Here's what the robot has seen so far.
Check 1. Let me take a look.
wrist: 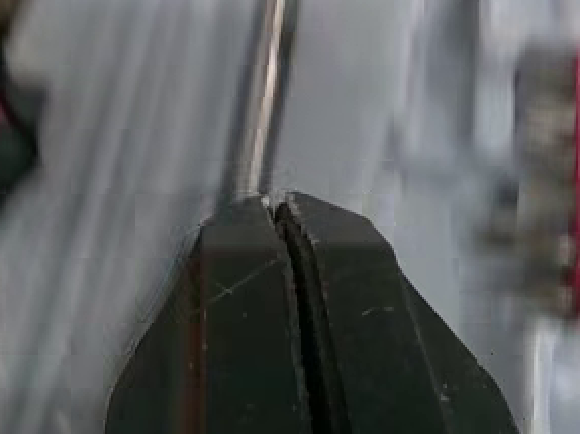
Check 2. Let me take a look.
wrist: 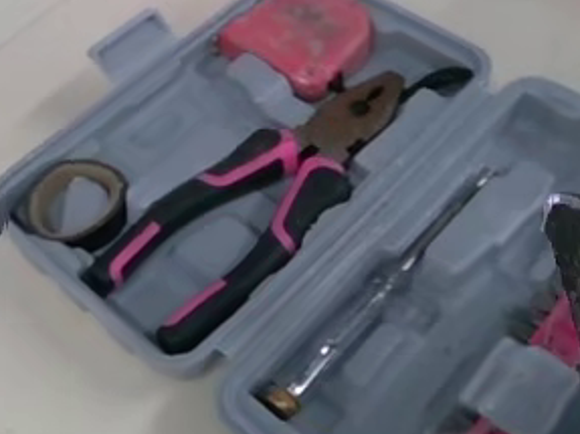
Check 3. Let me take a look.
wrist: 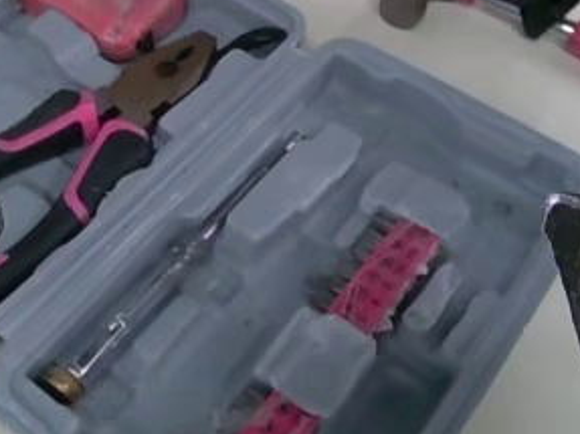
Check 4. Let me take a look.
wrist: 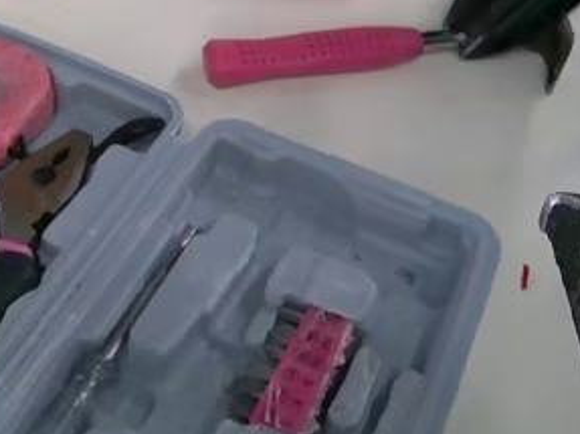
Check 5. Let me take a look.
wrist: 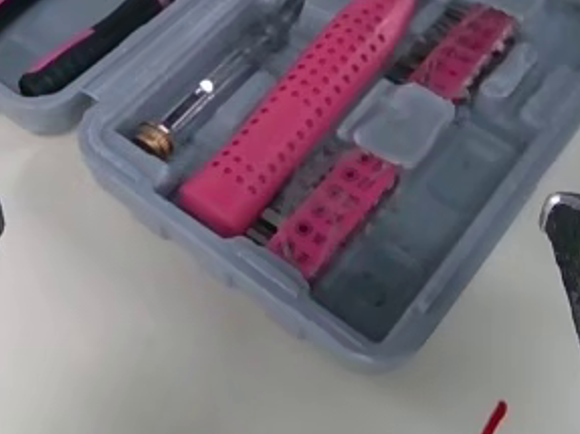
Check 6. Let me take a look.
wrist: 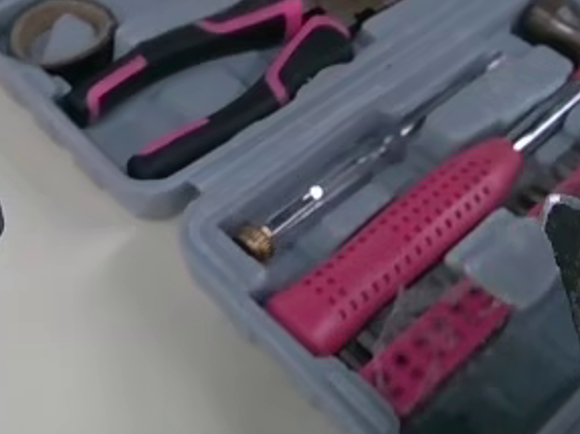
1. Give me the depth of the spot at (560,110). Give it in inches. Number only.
11.1
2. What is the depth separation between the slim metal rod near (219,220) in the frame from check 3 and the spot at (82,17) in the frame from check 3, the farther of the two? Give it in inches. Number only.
1.7
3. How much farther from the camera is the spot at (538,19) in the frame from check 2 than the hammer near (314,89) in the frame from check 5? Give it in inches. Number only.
5.4
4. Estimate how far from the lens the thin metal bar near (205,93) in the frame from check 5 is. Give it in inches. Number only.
10.2
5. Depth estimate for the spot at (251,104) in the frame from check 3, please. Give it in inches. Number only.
11.8
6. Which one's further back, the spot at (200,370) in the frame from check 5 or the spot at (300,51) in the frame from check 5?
spot at (300,51) in the frame from check 5
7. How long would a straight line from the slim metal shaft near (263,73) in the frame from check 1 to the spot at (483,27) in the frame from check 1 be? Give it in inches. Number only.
1.5
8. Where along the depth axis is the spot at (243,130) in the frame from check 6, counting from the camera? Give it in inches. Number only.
10.6
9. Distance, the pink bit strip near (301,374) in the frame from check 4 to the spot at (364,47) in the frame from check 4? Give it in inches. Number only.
6.8
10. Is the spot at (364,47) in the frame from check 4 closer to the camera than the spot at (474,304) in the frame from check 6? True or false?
False.
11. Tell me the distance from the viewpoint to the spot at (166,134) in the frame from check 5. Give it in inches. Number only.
9.7
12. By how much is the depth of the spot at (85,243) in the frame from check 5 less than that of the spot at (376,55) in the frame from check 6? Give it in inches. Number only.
1.9
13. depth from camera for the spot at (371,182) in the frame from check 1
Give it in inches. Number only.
4.9
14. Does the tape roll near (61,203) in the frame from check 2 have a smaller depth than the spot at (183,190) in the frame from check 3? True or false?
False.
